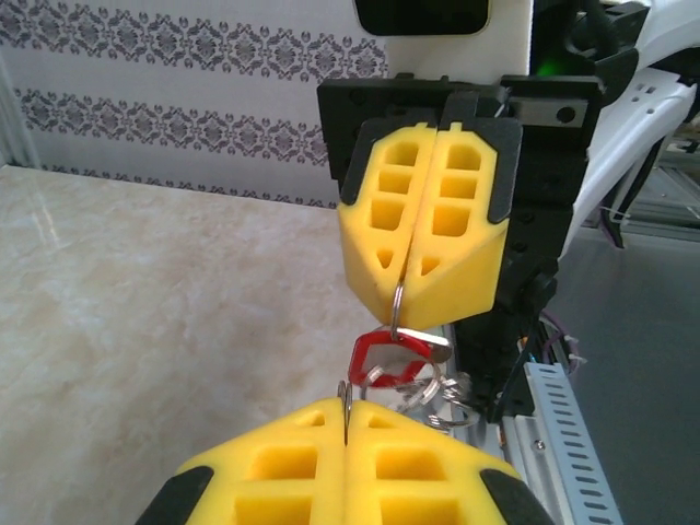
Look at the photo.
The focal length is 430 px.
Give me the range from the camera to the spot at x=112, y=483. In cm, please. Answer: Roughly 32.9 cm from the viewpoint.
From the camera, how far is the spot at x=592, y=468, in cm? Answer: 37.3 cm.
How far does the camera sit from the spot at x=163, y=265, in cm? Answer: About 54.1 cm.
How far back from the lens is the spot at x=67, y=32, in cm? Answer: Its depth is about 64.4 cm.
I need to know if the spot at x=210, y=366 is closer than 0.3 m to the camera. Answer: no
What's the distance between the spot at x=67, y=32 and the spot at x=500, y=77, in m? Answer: About 0.738 m apart.
